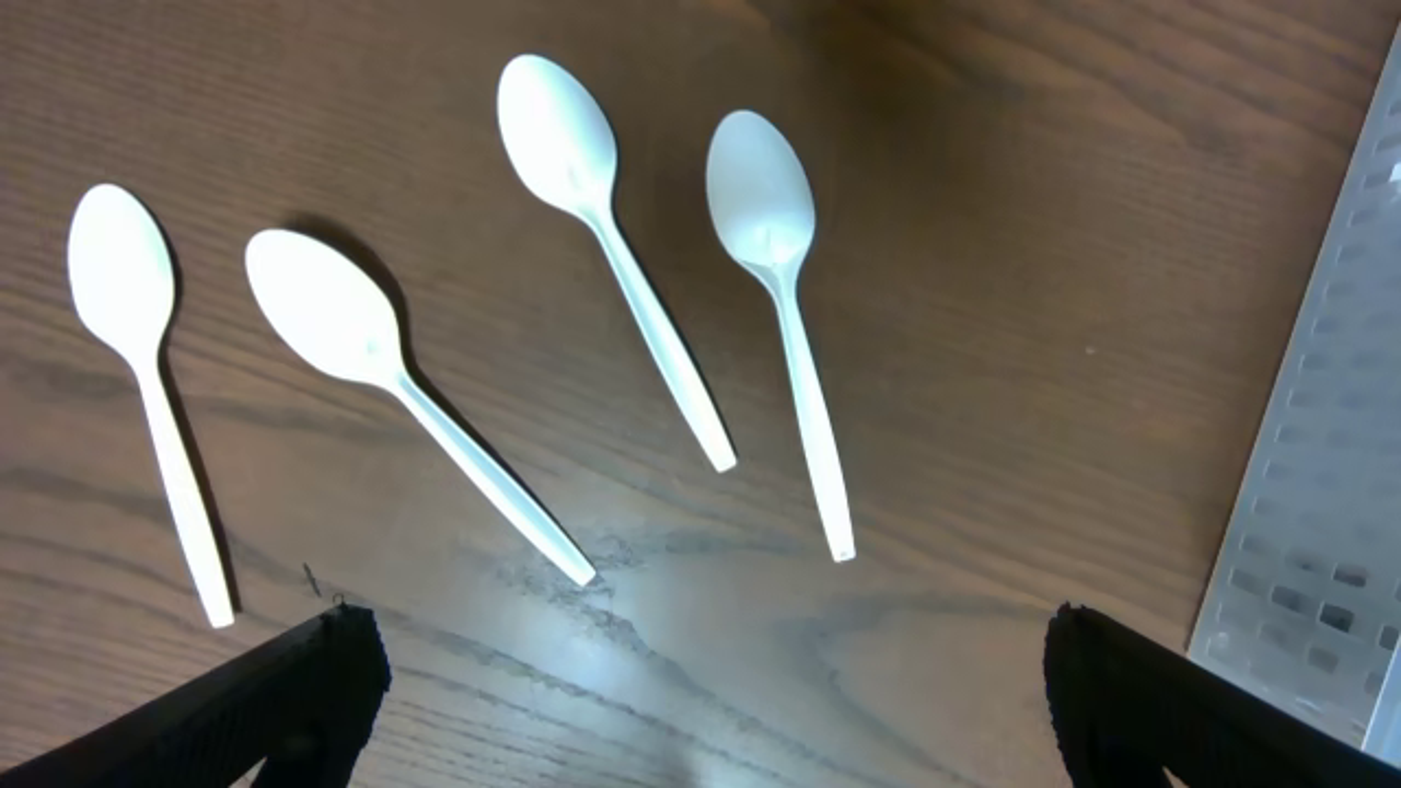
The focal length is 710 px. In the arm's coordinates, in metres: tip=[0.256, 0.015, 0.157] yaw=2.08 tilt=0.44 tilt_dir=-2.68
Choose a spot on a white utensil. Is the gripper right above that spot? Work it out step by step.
White utensil: at (557, 134)
Going straight down, the gripper lands at: (693, 481)
Error right in the picture ~ -0.050 m
Error up in the picture ~ 0.125 m
Picture right, in the arm's axes = (cos(yaw), sin(yaw)) = (cos(2.08), sin(2.08)) = (-0.487, 0.873)
Picture up, in the arm's axes = (-sin(yaw), cos(yaw)) = (-0.873, -0.487)
Move = error right * picture right + error up * picture up = -0.050 * (-0.487, 0.873) + 0.125 * (-0.873, -0.487) = (-0.085, -0.105) m
Goal = tip + move = (0.256, 0.015) + (-0.085, -0.105) = (0.171, -0.090) m
Length of the move = sqrt((-0.085)**2 + (-0.105)**2) = 0.135 m
Lined up (within 0.02 m)? 0.135 >= 0.02, so no
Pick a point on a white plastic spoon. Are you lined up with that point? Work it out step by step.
White plastic spoon: at (322, 303)
Going straight down, the gripper lands at: (693, 481)
Error right in the picture ~ -0.135 m
Error up in the picture ~ 0.064 m
Picture right, in the arm's axes = (cos(yaw), sin(yaw)) = (cos(2.08), sin(2.08)) = (-0.487, 0.873)
Picture up, in the arm's axes = (-sin(yaw), cos(yaw)) = (-0.873, -0.487)
Move = error right * picture right + error up * picture up = -0.135 * (-0.487, 0.873) + 0.064 * (-0.873, -0.487) = (0.010, -0.149) m
Goal = tip + move = (0.256, 0.015) + (0.010, -0.149) = (0.266, -0.134) m
Length of the move = sqrt(0.010**2 + (-0.149)**2) = 0.149 m
Lined up (within 0.02 m)? 0.149 >= 0.02, so no
